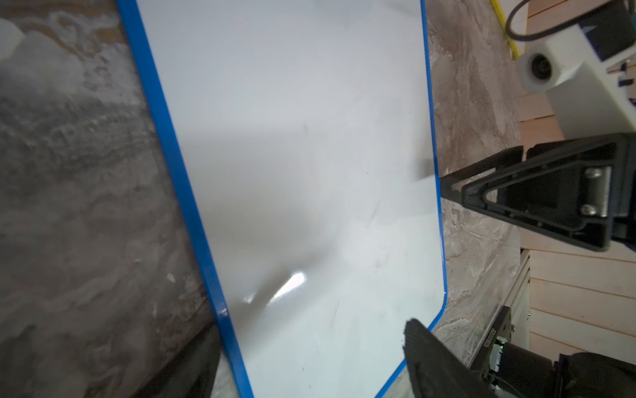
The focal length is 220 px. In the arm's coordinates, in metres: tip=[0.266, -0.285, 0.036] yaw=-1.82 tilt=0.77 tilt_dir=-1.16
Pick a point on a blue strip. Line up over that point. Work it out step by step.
Blue strip: at (131, 24)
Going straight down, the gripper lands at: (281, 306)
Offset right in the picture ≈ -0.059 m
Offset up in the picture ≈ 0.109 m
Picture right, in the arm's axes = (cos(yaw), sin(yaw)) = (cos(-1.82), sin(-1.82)) = (-0.247, -0.969)
Picture up, in the arm's axes = (-sin(yaw), cos(yaw)) = (0.969, -0.247)
Move = offset right * picture right + offset up * picture up = -0.059 * (-0.247, -0.969) + 0.109 * (0.969, -0.247) = (0.120, 0.030) m
Target = tip + move = (0.266, -0.285) + (0.120, 0.030) = (0.386, -0.255) m
Length of the move = sqrt(0.120^2 + 0.030^2) = 0.124 m
Lined up to begin with (within 0.02 m)? 0.124 >= 0.02, so no
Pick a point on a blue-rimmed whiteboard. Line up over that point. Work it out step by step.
Blue-rimmed whiteboard: at (288, 89)
Going straight down, the gripper lands at: (281, 306)
Offset right in the picture ≈ 0.002 m
Offset up in the picture ≈ 0.104 m
Picture right, in the arm's axes = (cos(yaw), sin(yaw)) = (cos(-1.82), sin(-1.82)) = (-0.247, -0.969)
Picture up, in the arm's axes = (-sin(yaw), cos(yaw)) = (0.969, -0.247)
Move = offset right * picture right + offset up * picture up = 0.002 * (-0.247, -0.969) + 0.104 * (0.969, -0.247) = (0.100, -0.028) m
Target = tip + move = (0.266, -0.285) + (0.100, -0.028) = (0.366, -0.313) m
Length of the move = sqrt(0.100^2 + (-0.028)^2) = 0.104 m
Lined up to begin with (within 0.02 m)? 0.104 >= 0.02, so no
